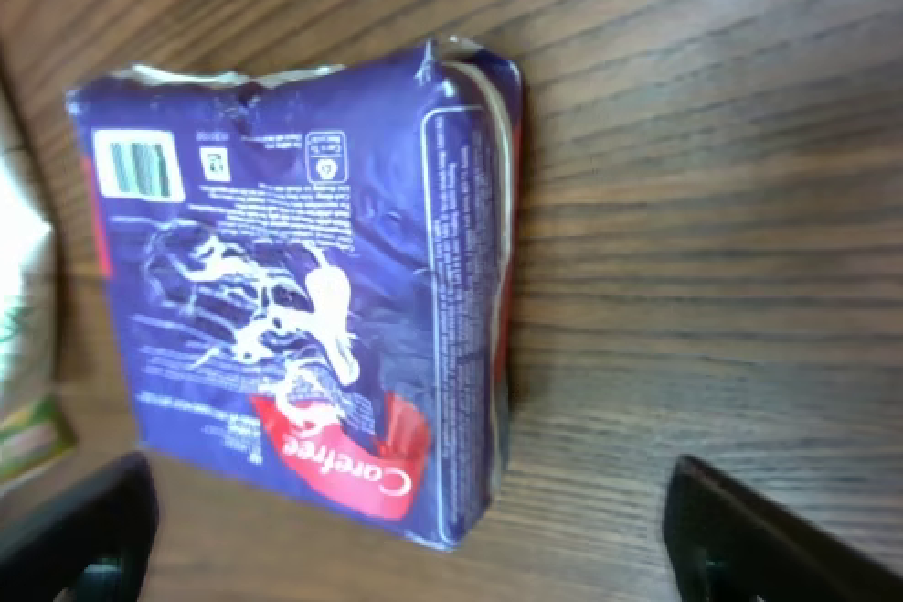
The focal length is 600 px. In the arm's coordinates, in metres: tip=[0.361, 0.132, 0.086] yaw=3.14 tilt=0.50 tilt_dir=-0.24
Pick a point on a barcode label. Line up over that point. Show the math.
Barcode label: pixel (139, 172)
Spot straight below the gripper: (560, 300)
Gap right in the picture ≈ -0.108 m
Gap up in the picture ≈ 0.037 m
Picture right, in the arm's axes = (cos(yaw), sin(yaw)) = (cos(3.14), sin(3.14)) = (-1.000, 0.002)
Picture up, in the arm's axes = (-sin(yaw), cos(yaw)) = (-0.002, -1.000)
Move = gap right × picture right + gap up × picture up = -0.108 × (-1.000, 0.002) + 0.037 × (-0.002, -1.000) = (0.108, -0.037) m
New position = tip + move = (0.361, 0.132) + (0.108, -0.037) = (0.469, 0.095) m
Length of the move = √(0.108² + (-0.037)²) = 0.114 m
Lined up before the move (within 0.02 m)? 0.114 ≥ 0.02, so no
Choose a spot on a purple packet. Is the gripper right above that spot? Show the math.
Purple packet: pixel (306, 189)
Spot straight below the gripper: (560, 300)
Gap right in the picture ≈ -0.050 m
Gap up in the picture ≈ 0.037 m
Picture right, in the arm's axes = (cos(yaw), sin(yaw)) = (cos(3.14), sin(3.14)) = (-1.000, 0.002)
Picture up, in the arm's axes = (-sin(yaw), cos(yaw)) = (-0.002, -1.000)
Move = gap right × picture right + gap up × picture up = -0.050 × (-1.000, 0.002) + 0.037 × (-0.002, -1.000) = (0.050, -0.037) m
New position = tip + move = (0.361, 0.132) + (0.050, -0.037) = (0.411, 0.095) m
Length of the move = √(0.050² + (-0.037)²) = 0.062 m
Lined up (within 0.02 m)? 0.062 ≥ 0.02, so no
